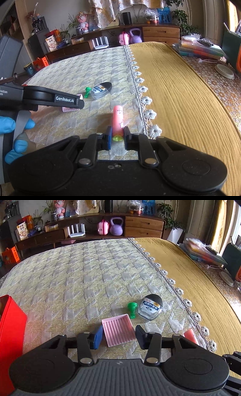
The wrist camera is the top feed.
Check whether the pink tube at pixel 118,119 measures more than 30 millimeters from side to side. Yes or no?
No.
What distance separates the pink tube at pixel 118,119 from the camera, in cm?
15.0
